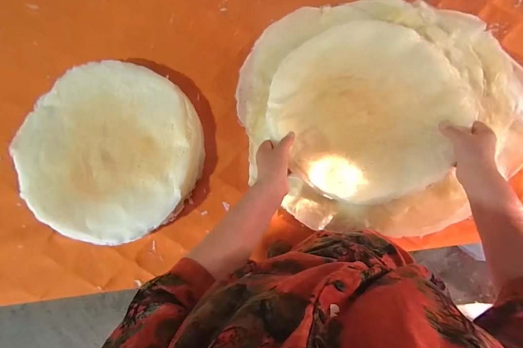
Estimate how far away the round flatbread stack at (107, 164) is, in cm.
59.4
